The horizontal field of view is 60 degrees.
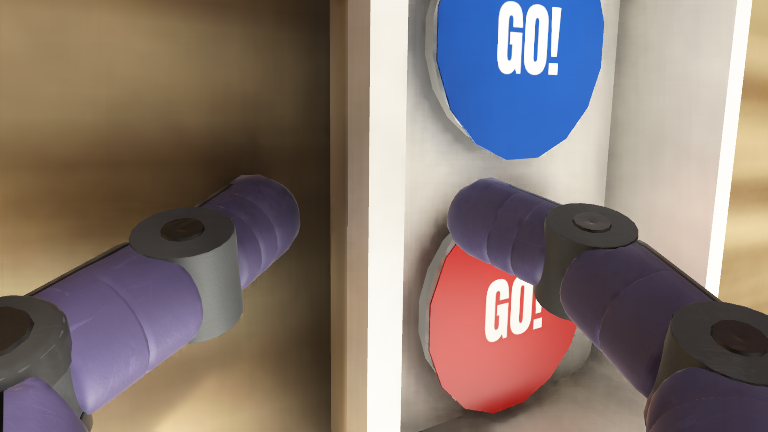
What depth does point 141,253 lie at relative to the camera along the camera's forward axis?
0.105m

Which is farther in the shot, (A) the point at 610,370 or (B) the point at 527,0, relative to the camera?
(A) the point at 610,370

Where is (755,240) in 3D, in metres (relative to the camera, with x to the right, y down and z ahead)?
(0.159, 0.011, 0.284)

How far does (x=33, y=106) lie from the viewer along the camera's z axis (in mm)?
115

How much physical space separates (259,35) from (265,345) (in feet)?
0.224

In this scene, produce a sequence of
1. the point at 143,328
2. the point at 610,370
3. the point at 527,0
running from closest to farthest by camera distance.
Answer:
the point at 143,328 → the point at 527,0 → the point at 610,370

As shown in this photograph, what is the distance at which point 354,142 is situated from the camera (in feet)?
0.392

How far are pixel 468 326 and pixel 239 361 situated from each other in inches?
2.32

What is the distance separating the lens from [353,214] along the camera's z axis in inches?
4.81

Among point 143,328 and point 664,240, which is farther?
point 664,240

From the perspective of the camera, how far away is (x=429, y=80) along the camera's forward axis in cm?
16.1

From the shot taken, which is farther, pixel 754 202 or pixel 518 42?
pixel 754 202

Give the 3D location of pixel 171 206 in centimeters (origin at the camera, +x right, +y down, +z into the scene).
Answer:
(-4.3, -0.2, 13.3)

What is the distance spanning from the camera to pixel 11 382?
0.079 m

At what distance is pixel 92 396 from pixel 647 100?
0.170 meters

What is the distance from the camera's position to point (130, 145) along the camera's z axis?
126mm

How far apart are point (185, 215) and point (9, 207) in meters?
0.031

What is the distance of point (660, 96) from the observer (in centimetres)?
19.4

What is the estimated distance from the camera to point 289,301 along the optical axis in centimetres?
15.2

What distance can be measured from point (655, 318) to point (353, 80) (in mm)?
63

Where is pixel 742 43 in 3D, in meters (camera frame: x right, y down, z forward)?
(0.099, -0.048, 0.183)

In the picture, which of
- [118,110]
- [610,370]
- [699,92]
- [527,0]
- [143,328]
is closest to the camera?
[143,328]
